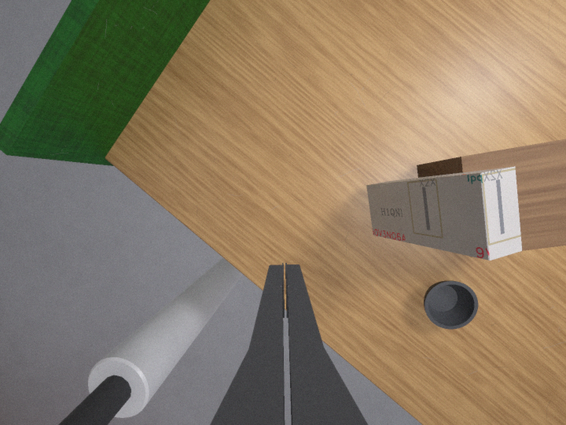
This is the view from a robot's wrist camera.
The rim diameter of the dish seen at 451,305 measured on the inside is 4.9 cm.
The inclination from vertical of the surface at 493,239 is 69 deg.
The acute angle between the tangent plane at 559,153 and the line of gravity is 90 deg.
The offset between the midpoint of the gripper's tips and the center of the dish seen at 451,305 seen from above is 19.6 cm.
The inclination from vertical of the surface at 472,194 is 21 deg.
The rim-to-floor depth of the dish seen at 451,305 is 1.8 cm.
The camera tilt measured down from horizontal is 82 deg.
